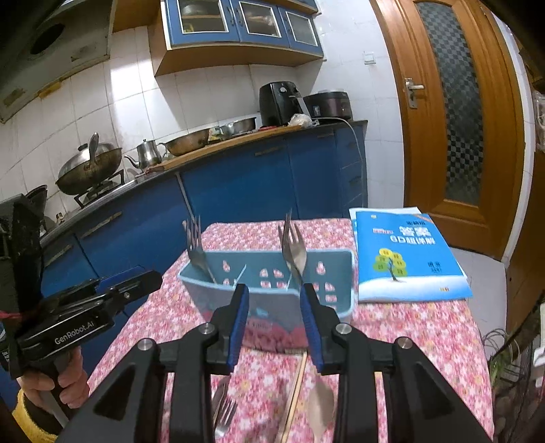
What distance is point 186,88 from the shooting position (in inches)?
34.75

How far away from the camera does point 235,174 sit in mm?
713

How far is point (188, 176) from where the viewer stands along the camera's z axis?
605 millimetres

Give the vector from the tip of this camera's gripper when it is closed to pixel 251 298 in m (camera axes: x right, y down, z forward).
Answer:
(-0.021, 0.019, 0.056)

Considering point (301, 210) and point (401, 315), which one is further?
point (301, 210)

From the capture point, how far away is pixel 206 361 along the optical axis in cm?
6.4

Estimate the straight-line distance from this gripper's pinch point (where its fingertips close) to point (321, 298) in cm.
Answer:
13.7

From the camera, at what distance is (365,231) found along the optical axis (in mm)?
395

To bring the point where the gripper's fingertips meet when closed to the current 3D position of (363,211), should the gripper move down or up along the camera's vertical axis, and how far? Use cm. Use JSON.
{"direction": "up", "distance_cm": 10.0}

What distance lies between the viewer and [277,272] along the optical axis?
24.7 cm

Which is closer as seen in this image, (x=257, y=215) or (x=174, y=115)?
(x=257, y=215)

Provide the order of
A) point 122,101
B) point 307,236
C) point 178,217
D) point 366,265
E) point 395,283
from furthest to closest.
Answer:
point 122,101 → point 178,217 → point 307,236 → point 366,265 → point 395,283

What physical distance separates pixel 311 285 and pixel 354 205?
1.351 meters

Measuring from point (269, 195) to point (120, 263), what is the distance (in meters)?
0.616

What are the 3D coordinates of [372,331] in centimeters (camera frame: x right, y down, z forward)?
(13.2, 12.5, 23.6)

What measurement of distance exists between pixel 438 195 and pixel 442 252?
100.7 cm

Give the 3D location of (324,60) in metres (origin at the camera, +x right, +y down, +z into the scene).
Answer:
(0.373, -1.293, 1.090)

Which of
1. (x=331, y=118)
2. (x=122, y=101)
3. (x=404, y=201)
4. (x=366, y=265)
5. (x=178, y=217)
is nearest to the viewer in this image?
(x=366, y=265)

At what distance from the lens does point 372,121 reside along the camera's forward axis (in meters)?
1.140

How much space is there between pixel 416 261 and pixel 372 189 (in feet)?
4.240

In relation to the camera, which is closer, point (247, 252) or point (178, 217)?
point (247, 252)

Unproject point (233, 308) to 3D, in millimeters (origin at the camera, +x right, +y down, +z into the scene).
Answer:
(-19, 34, 96)

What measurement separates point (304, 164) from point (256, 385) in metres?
0.905

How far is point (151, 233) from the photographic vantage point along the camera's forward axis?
570 millimetres

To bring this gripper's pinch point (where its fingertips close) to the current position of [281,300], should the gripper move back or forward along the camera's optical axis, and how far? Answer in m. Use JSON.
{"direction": "forward", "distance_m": 0.048}

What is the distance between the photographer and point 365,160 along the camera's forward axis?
4.289ft

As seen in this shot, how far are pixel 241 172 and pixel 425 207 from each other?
3.718ft
